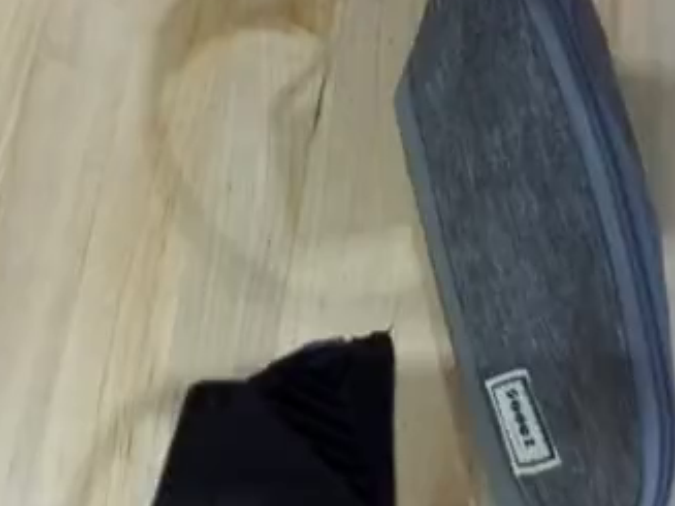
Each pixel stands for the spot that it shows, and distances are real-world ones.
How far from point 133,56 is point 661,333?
27.0 cm

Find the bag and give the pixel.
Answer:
(548, 269)

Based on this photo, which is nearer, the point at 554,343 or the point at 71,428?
the point at 554,343

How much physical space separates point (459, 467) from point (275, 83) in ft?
0.638

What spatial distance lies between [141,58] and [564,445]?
26.0cm

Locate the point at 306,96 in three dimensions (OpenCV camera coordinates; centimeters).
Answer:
(-1.4, -7.3, 35.8)

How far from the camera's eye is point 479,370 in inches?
11.21

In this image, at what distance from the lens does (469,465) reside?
0.311 m

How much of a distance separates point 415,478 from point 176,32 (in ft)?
0.772

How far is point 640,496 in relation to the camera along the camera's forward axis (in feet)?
0.744

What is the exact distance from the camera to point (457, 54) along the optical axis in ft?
0.973

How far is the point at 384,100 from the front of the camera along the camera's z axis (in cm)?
35.6

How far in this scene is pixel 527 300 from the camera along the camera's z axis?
10.28 inches

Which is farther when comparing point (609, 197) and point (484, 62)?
point (484, 62)

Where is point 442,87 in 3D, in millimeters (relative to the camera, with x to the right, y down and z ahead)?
(43, -66, 304)

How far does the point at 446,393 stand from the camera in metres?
0.319

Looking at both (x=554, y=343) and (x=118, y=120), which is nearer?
(x=554, y=343)

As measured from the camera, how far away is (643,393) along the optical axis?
222mm
